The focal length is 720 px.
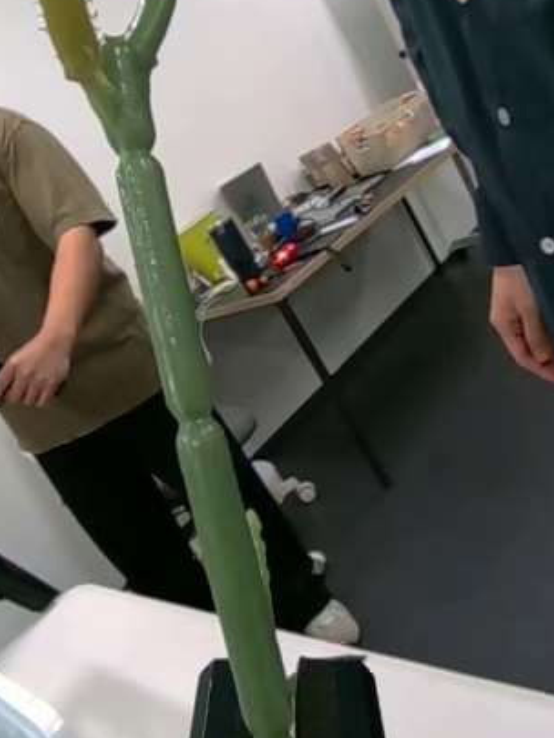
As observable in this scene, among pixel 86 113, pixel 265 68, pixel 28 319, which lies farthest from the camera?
pixel 265 68

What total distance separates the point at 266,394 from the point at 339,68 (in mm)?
1461

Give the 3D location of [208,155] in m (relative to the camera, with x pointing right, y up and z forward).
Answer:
(-0.261, 0.815, 2.686)

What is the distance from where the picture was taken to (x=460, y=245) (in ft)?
11.420

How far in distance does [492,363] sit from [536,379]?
26.1cm

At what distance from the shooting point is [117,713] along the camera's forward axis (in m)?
0.698

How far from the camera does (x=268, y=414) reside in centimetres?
286.9

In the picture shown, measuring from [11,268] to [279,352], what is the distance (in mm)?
1664

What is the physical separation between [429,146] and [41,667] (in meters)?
2.331

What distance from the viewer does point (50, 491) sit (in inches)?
88.44

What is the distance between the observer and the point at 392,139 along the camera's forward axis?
2.624m

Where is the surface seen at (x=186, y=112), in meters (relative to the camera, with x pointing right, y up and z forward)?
(-0.339, 0.969, 2.638)

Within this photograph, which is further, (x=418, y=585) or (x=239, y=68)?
(x=239, y=68)

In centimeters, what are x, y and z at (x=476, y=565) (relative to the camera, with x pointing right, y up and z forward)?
(46.2, -45.4, 168.8)

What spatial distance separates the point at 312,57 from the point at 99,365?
83.78 inches

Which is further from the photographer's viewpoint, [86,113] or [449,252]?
[449,252]

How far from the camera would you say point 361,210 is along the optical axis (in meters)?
2.291

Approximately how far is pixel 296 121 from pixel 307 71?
0.234m

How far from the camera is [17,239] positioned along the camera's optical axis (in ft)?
4.290

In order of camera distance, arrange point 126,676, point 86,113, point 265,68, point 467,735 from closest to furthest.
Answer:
1. point 467,735
2. point 126,676
3. point 86,113
4. point 265,68

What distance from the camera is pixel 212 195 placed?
2695 mm

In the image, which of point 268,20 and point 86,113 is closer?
point 86,113

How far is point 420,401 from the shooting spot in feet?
8.304
